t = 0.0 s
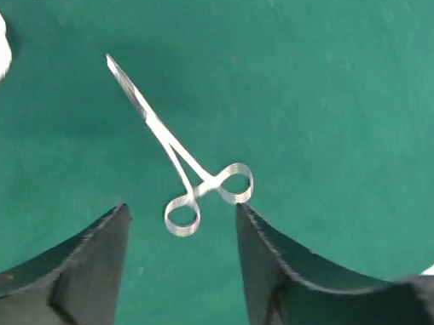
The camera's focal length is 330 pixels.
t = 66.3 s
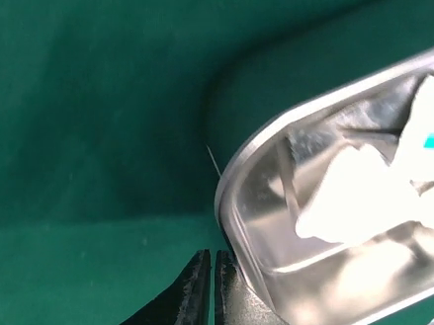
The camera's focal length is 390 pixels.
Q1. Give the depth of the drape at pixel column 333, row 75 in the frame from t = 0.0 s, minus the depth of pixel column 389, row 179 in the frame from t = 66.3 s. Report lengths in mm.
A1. 33 millimeters.

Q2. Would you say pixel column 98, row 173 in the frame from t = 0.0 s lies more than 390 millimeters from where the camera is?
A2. No.

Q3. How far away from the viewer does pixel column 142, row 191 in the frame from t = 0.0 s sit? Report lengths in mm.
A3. Roughly 208 millimeters.

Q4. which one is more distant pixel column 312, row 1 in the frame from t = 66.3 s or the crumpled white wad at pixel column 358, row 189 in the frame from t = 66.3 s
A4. The crumpled white wad at pixel column 358, row 189 in the frame from t = 66.3 s.

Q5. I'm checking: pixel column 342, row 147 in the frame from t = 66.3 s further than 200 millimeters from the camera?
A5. No.

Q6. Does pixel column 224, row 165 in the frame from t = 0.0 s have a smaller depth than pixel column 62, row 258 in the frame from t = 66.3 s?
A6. No.

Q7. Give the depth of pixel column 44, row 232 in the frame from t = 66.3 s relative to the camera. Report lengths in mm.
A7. Roughly 148 millimeters.

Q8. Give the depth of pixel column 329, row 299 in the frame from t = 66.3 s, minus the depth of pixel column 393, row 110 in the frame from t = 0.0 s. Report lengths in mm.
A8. -39 millimeters.

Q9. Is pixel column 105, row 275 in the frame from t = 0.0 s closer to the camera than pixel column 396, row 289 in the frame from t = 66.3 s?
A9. Yes.

